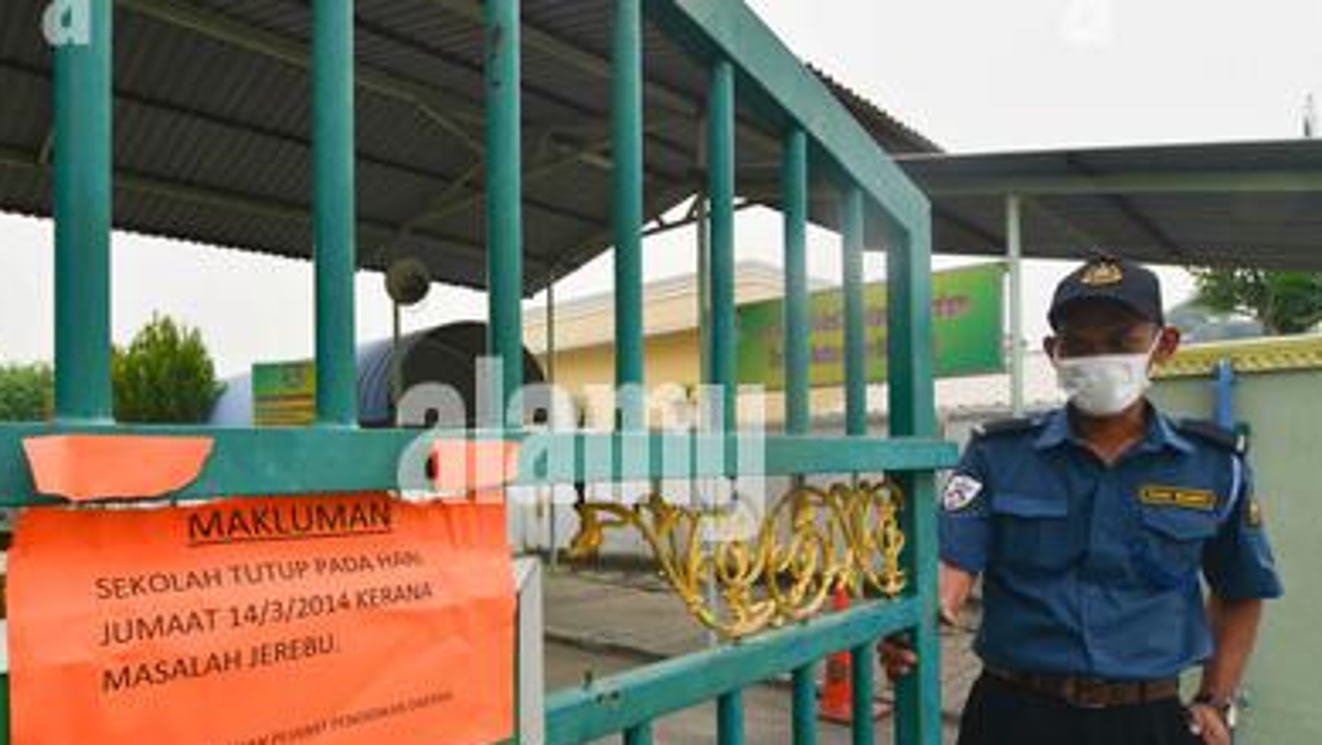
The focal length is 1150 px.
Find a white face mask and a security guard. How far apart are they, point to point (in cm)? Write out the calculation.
White face mask: at (1106, 382), depth: about 182.7 cm
Security guard: at (1092, 641), depth: about 180.1 cm
Offset in the image plane: about 40.8 cm
Depth offset = 182.7 - 180.1 = 2.6 cm
Straight-line distance = sqrt(offset in the image plane^2 + depth offset^2) = sqrt(40.8^2 + 2.6^2) = 40.9 cm
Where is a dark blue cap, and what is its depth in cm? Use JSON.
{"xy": [1109, 290], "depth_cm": 179.3}
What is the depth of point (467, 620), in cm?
91.1
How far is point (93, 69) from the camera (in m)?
0.773
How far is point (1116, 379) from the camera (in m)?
1.823
